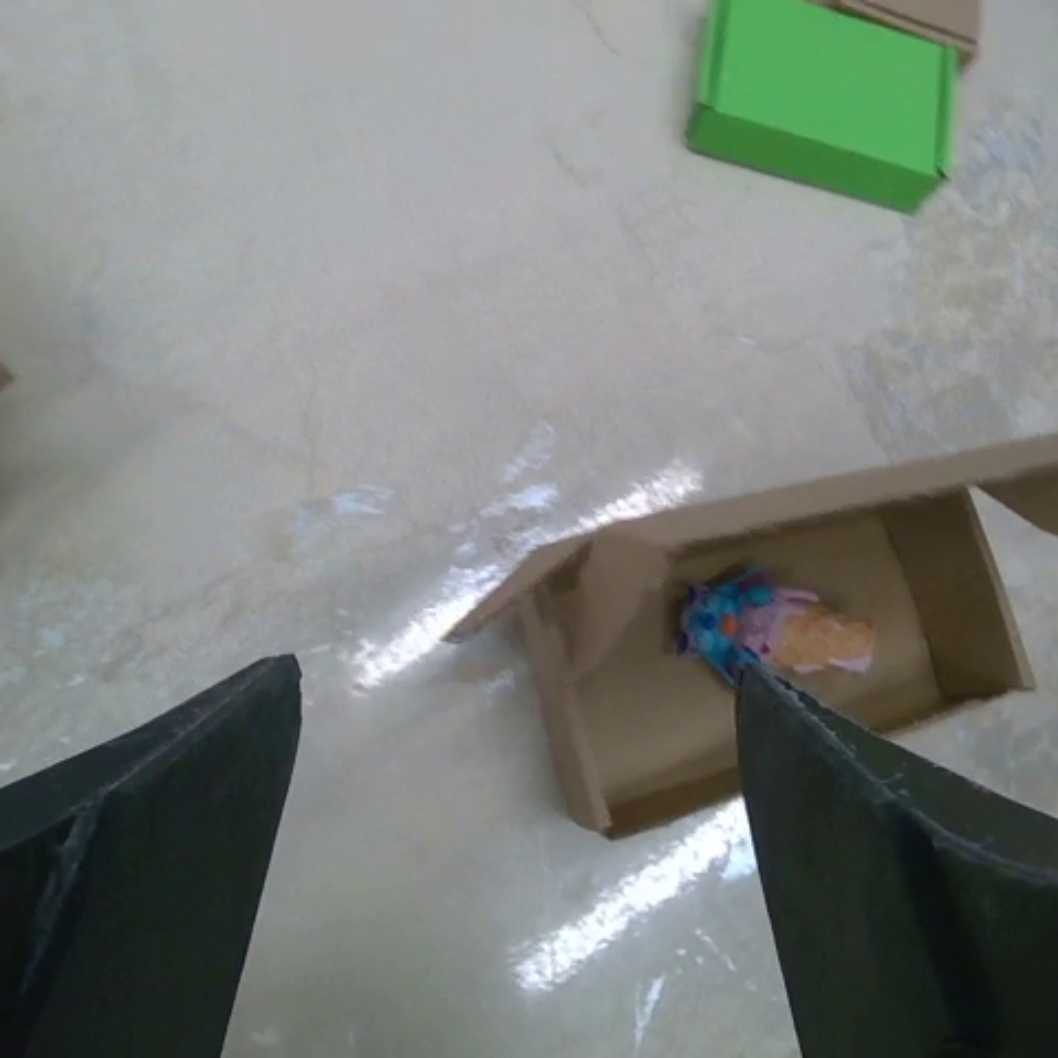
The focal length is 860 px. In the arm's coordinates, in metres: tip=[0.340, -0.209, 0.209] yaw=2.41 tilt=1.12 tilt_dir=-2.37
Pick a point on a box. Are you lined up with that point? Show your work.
Box: pixel (662, 710)
Spot straight below the gripper: (455, 735)
Offset right in the image ≈ 0.083 m
Offset up in the image ≈ 0.010 m
Image right, in the arm's axes = (cos(yaw), sin(yaw)) = (cos(2.41), sin(2.41)) = (-0.744, 0.668)
Image up, in the arm's axes = (-sin(yaw), cos(yaw)) = (-0.668, -0.744)
Move = offset right · image right + offset up · image up = 0.083 · (-0.744, 0.668) + 0.010 · (-0.668, -0.744) = (-0.068, 0.048) m
Target = tip + move = (0.340, -0.209) + (-0.068, 0.048) = (0.272, -0.161) m
Distance to move = √((-0.068)² + 0.048²) = 0.083 m
Lined up (within 0.02 m)? 0.083 ≥ 0.02, so no
